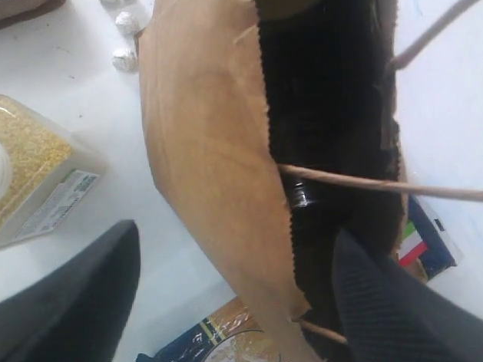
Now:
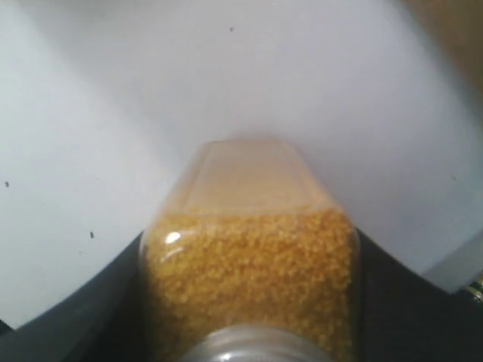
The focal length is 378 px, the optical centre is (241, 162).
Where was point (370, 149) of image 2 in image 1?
[161, 212]
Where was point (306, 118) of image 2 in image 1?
[122, 186]
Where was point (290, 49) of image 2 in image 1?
[120, 143]
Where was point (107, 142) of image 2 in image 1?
out of view
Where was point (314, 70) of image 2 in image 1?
[132, 157]
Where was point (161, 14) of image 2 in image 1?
[42, 109]
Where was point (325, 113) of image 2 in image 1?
[135, 185]
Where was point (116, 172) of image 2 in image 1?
out of view
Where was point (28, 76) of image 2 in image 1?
out of view
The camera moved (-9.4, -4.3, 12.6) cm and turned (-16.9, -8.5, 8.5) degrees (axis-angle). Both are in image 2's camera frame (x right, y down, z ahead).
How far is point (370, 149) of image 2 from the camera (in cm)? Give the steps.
Same point in image 1: (161, 212)
Lens distortion: small
Corrected for the turn = (161, 212) rotated by (16.9, 8.5, -8.5) degrees = (218, 107)
Shift in x = 218 - 370 = -152 px
Pixels from centre = 218 - 241 = -23 px
Depth = (focal length * move right - pixels from centre * move ahead) / shift = (378 * (-9.4) - (-23) * 12.6) / (-152) = (-3553.2 - (-289.8)) / (-152) = -3263.4 / (-152) = 21.5 cm
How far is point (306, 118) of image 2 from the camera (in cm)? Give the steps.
Same point in image 1: (122, 186)
Lens distortion: small
Corrected for the turn = (122, 186) rotated by (16.9, 8.5, -8.5) degrees = (176, 87)
Shift in x = 176 - 306 = -130 px
Pixels from centre = 176 - 241 = -65 px
Depth = (focal length * move right - pixels from centre * move ahead) / shift = (378 * (-9.4) - (-65) * 12.6) / (-130) = (-3553.2 - (-819)) / (-130) = -2734.2 / (-130) = 21.0 cm
